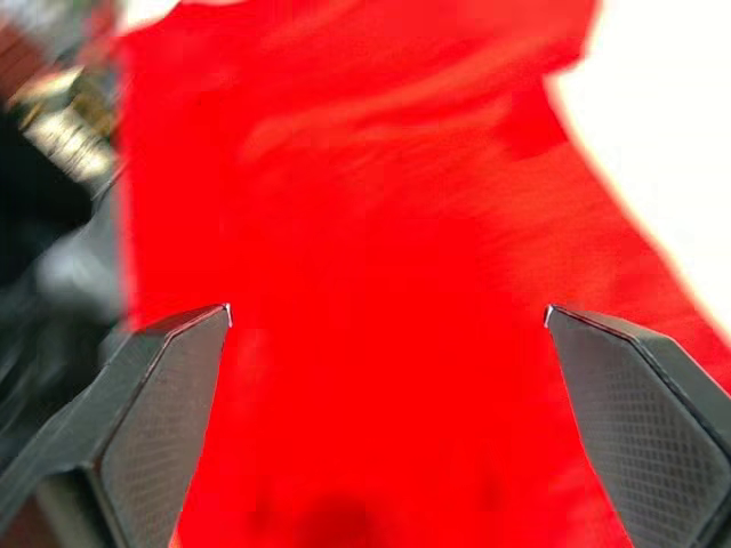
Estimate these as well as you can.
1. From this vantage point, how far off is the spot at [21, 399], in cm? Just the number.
27.8
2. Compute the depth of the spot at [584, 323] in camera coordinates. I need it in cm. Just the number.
9.0
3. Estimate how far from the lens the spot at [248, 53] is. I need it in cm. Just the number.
32.1
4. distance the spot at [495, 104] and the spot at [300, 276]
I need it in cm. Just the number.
14.1
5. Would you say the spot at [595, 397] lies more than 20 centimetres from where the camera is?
No
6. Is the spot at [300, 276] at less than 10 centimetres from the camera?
No
